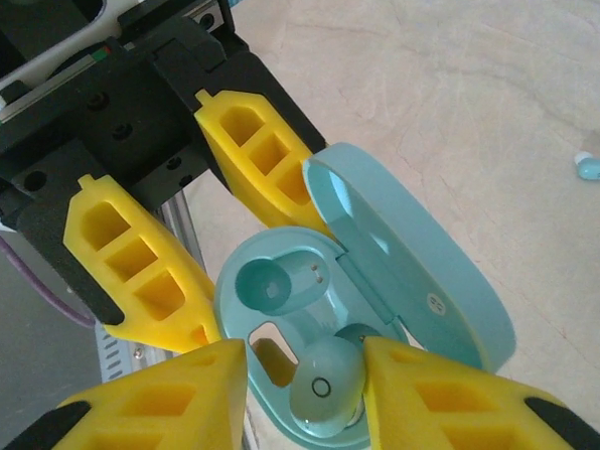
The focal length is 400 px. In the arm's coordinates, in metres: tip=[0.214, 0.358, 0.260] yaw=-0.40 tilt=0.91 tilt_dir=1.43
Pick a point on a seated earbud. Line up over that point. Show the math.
Seated earbud: pixel (326, 389)
Where the gripper would land: (304, 359)
Gap right in the picture ≈ 0.007 m
Gap up in the picture ≈ -0.007 m
Picture right, in the arm's axes = (cos(yaw), sin(yaw)) = (cos(-0.40), sin(-0.40)) = (0.921, -0.389)
Picture up, in the arm's axes = (-sin(yaw), cos(yaw)) = (0.389, 0.921)
Move = gap right × picture right + gap up × picture up = 0.007 × (0.921, -0.389) + (-0.007) × (0.389, 0.921) = (0.004, -0.009) m
Target = tip + move = (0.214, 0.358) + (0.004, -0.009) = (0.218, 0.349) m
Length of the move = √(0.004² + (-0.009)²) = 0.010 m
Lined up before moving (within 0.02 m)? 0.010 < 0.02, so yes
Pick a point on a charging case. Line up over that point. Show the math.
Charging case: pixel (295, 286)
Where the gripper would land: (304, 359)
Gap right in the picture ≈ -0.005 m
Gap up in the picture ≈ 0.020 m
Picture right, in the arm's axes = (cos(yaw), sin(yaw)) = (cos(-0.40), sin(-0.40)) = (0.921, -0.389)
Picture up, in the arm's axes = (-sin(yaw), cos(yaw)) = (0.389, 0.921)
Move = gap right × picture right + gap up × picture up = -0.005 × (0.921, -0.389) + 0.020 × (0.389, 0.921) = (0.003, 0.020) m
Target = tip + move = (0.214, 0.358) + (0.003, 0.020) = (0.217, 0.378) m
Length of the move = √(0.003² + 0.020²) = 0.02022 m
Lined up before moving (within 0.02 m)? 0.02022 ≥ 0.02, so no
